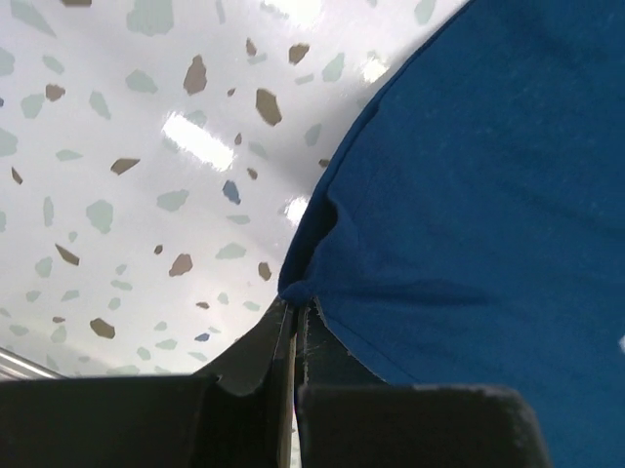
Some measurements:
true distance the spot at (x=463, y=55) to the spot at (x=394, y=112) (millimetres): 49
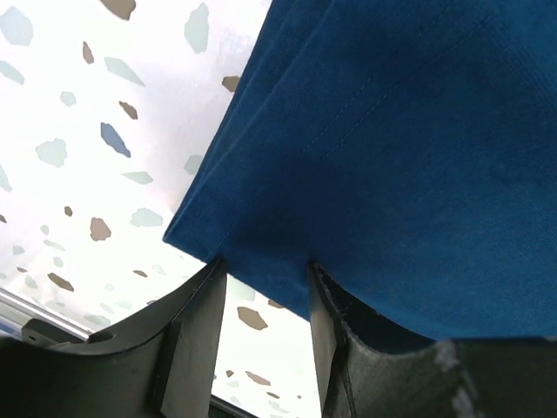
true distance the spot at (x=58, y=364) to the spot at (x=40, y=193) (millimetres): 165
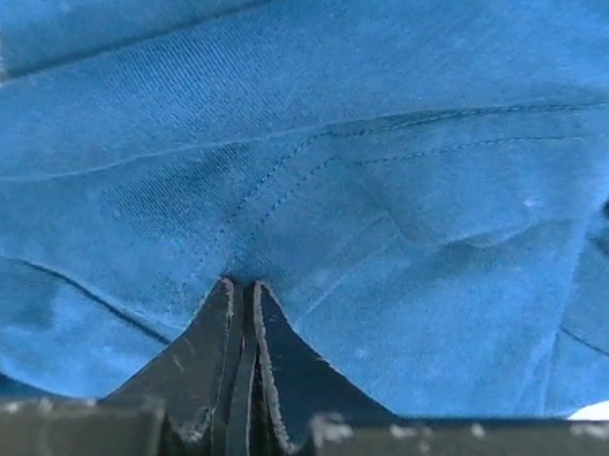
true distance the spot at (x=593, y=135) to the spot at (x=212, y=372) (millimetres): 91
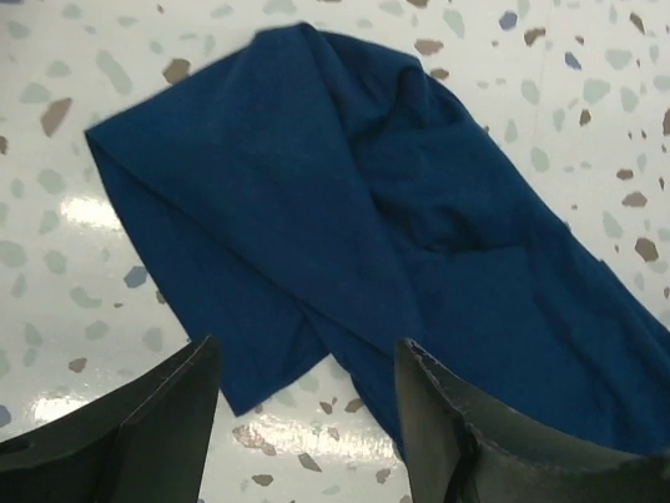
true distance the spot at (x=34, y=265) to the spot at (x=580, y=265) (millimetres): 353
